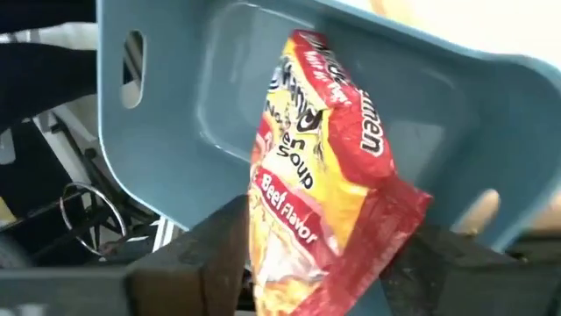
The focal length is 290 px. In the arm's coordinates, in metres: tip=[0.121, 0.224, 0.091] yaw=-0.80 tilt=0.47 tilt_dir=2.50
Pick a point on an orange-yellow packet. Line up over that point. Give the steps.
Orange-yellow packet: at (337, 213)
Where the gripper would land: (309, 207)
Offset right in the image ≈ 0.017 m
Offset up in the image ≈ 0.016 m, after correcting for the viewing angle (in raw pixels, the point is below the landing spot)
Image right, in the arm's axes = (cos(yaw), sin(yaw)) = (cos(-0.80), sin(-0.80)) = (0.697, -0.717)
Image up, in the arm's axes = (-sin(yaw), cos(yaw)) = (0.717, 0.697)
Move = offset right × image right + offset up × image up = 0.017 × (0.697, -0.717) + 0.016 × (0.717, 0.697) = (0.023, -0.001) m
New position = tip + move = (0.121, 0.224) + (0.023, -0.001) = (0.144, 0.223) m
Distance to move = √(0.023² + (-0.001)²) = 0.023 m
Lined up to begin with (within 0.02 m)? 0.023 ≥ 0.02, so no
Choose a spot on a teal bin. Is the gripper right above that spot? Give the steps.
Teal bin: at (468, 102)
Where the gripper would land: (309, 207)
Offset right in the image ≈ 0.054 m
Offset up in the image ≈ 0.026 m
Image right, in the arm's axes = (cos(yaw), sin(yaw)) = (cos(-0.80), sin(-0.80)) = (0.697, -0.717)
Image up, in the arm's axes = (-sin(yaw), cos(yaw)) = (0.717, 0.697)
Move = offset right × image right + offset up × image up = 0.054 × (0.697, -0.717) + 0.026 × (0.717, 0.697) = (0.056, -0.021) m
New position = tip + move = (0.121, 0.224) + (0.056, -0.021) = (0.177, 0.203) m
Distance to move = √(0.056² + (-0.021)²) = 0.060 m
Lined up (within 0.02 m)? 0.060 ≥ 0.02, so no
